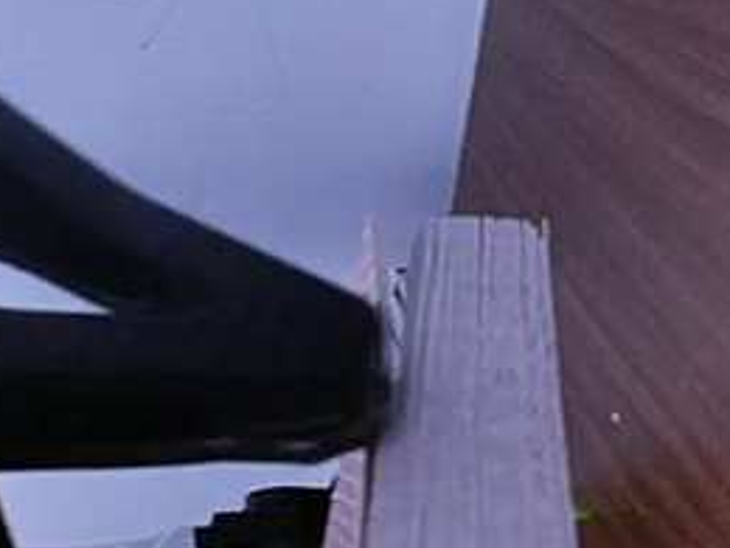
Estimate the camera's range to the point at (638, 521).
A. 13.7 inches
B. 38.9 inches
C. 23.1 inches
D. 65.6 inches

A

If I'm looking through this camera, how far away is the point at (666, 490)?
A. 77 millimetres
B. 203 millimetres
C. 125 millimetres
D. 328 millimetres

D

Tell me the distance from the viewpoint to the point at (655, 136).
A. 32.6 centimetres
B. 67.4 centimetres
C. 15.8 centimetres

A

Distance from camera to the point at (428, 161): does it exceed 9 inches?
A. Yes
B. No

A

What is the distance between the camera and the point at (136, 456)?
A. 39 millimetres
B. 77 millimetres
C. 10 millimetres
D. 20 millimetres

B

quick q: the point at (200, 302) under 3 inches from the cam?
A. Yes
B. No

B

